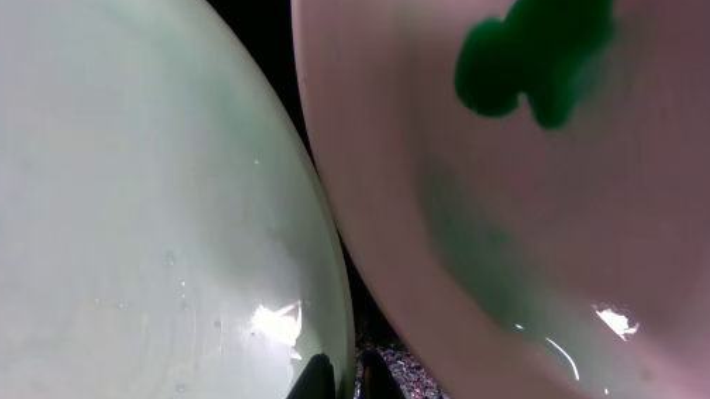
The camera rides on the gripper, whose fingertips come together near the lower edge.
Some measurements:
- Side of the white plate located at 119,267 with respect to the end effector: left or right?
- left
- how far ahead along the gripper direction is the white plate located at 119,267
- 2.5 centimetres
